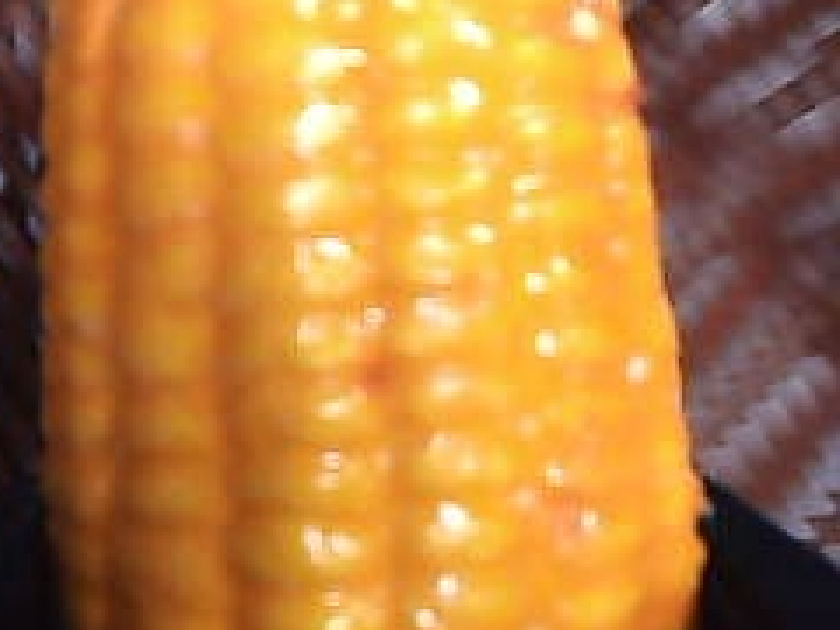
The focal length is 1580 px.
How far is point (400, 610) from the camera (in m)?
0.08
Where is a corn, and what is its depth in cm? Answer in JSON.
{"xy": [376, 488], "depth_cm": 8.1}
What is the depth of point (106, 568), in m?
0.09
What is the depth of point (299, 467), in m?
0.08
